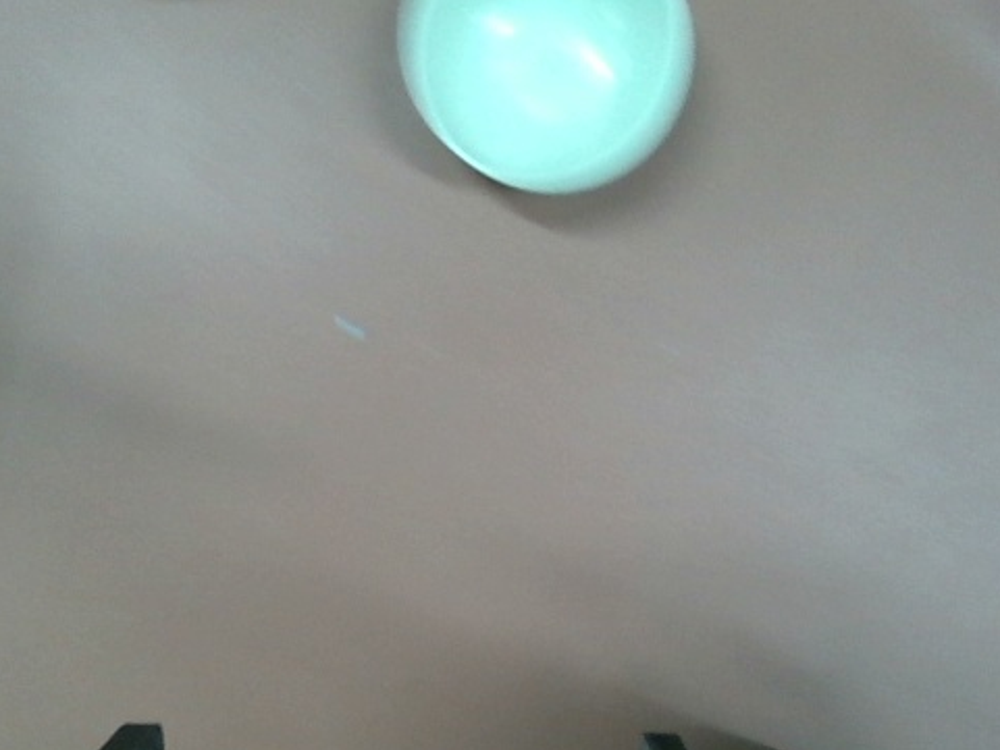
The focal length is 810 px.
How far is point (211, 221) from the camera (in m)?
0.460
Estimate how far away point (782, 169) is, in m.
0.441
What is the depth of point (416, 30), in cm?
39.3
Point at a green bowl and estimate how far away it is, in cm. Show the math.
Position in the image: (545, 71)
Edges: (406, 77), (689, 77)
Apparent size = 689 - 406 = 283 px
True size ~ 13.9 cm
Distance from the camera = focal length * true size / apparent size = 810 * 13.9 / 283 = 39.8 cm
